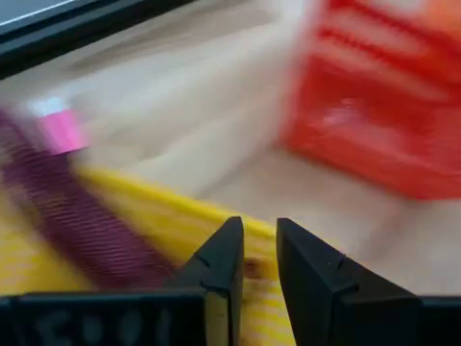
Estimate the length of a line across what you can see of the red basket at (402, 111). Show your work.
Physical span ~ 12.0 cm
Edge pixels: (380, 184), (438, 35)
Span in the image = sqrt((438 - 380)**2 + (184 - 35)**2) = 160 px
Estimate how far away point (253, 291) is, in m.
0.160
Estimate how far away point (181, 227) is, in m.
0.161
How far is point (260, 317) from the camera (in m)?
0.157
